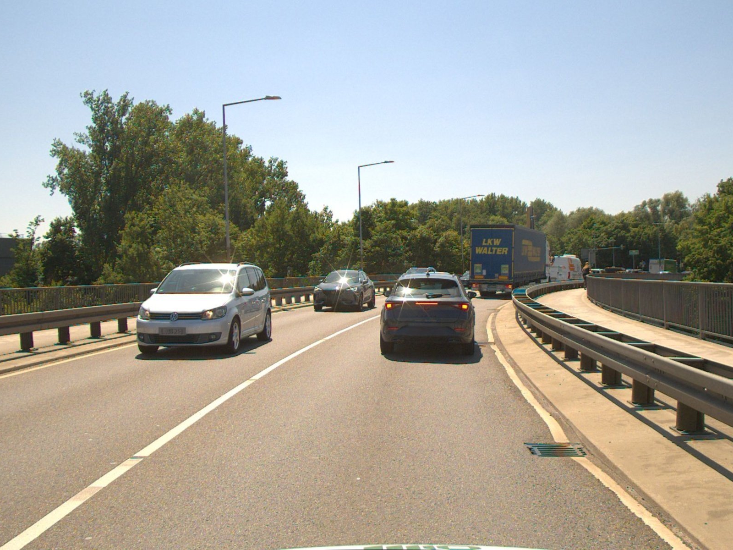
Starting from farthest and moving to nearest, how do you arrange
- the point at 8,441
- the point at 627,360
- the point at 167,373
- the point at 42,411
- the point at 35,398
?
1. the point at 167,373
2. the point at 35,398
3. the point at 42,411
4. the point at 627,360
5. the point at 8,441

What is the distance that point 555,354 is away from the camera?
12.2 meters

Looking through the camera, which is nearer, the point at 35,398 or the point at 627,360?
the point at 627,360

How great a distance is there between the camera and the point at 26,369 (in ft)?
37.9

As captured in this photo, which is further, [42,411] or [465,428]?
[42,411]

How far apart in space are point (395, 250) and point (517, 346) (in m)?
60.9

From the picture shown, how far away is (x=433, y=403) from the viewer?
858cm

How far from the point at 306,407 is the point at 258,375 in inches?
102

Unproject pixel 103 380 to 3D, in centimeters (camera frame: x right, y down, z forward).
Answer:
(-363, 139, 1033)

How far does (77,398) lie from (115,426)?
170 cm

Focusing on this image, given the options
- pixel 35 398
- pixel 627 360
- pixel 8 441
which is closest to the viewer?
pixel 8 441

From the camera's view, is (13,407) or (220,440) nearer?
(220,440)

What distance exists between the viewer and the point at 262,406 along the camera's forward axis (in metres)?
8.29

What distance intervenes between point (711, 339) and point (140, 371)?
9774 mm

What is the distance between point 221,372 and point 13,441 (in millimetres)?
4761

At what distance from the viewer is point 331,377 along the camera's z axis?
10.6m

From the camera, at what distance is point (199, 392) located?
30.6ft

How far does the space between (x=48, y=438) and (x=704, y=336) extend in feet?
36.8

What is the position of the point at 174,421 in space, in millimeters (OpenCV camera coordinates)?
(-1944, 1410, 7541)

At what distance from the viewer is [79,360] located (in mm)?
12637

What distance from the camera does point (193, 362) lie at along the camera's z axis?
12.4 meters

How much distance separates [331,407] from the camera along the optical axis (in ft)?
27.6

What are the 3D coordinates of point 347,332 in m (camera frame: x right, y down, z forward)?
(-0.46, 1.35, 18.32)
